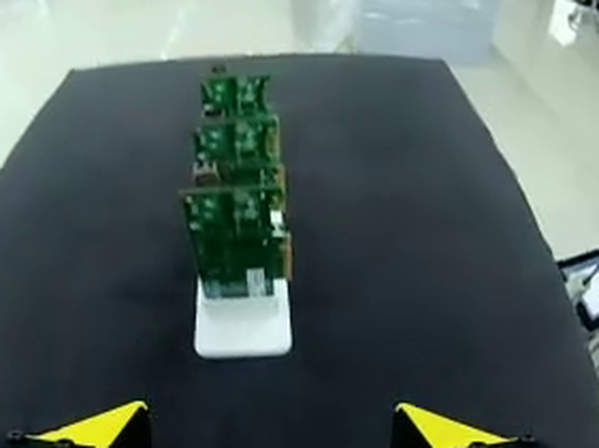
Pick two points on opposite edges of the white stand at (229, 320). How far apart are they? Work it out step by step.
Real size ~ 7.8 cm
Edge pixels: (197, 322), (289, 317)
Apparent size = sqrt((289 - 197)**2 + (322 - 317)**2) = 92 px
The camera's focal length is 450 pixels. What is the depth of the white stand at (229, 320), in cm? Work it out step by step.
Distance from the camera = focal length * real size / apparent size = 450 * 7.8 / 92 = 38.2 cm
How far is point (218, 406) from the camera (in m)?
0.332
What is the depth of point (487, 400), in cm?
32.7
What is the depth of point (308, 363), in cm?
35.6
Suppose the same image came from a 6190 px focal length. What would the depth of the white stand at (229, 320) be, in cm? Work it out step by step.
Distance from the camera = focal length * real size / apparent size = 6190 * 7.8 / 92 = 524.8 cm
